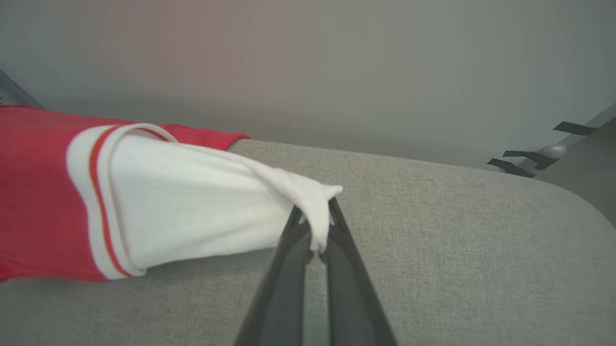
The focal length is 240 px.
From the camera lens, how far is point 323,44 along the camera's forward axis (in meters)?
0.312

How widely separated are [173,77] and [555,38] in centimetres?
52.6

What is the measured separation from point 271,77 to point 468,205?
0.308 meters

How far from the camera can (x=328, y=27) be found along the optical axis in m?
0.292

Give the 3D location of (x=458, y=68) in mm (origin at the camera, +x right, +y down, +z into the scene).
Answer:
(209, -143, 319)

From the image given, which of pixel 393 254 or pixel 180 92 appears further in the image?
pixel 180 92

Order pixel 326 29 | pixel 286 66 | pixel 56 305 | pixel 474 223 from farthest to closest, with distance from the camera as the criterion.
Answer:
pixel 286 66 → pixel 326 29 → pixel 474 223 → pixel 56 305

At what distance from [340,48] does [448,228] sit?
10.05 inches

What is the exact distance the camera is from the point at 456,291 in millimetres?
167

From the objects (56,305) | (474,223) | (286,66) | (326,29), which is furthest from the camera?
(286,66)

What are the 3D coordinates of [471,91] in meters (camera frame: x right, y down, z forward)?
(0.246, -0.121, 0.348)

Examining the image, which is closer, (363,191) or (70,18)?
(363,191)

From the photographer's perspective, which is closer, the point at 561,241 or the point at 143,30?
the point at 561,241

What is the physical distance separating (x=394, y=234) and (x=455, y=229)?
55mm

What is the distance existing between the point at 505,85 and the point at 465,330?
34.6 cm

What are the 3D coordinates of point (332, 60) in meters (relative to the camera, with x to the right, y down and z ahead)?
(0.036, -0.157, 0.329)

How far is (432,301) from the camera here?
0.162 m

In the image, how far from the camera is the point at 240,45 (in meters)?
0.325

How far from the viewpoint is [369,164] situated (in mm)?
230

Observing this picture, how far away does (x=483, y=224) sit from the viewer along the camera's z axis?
20.0cm

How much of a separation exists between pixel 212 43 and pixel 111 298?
1.044ft

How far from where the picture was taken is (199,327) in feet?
0.460

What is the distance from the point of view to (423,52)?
0.306m
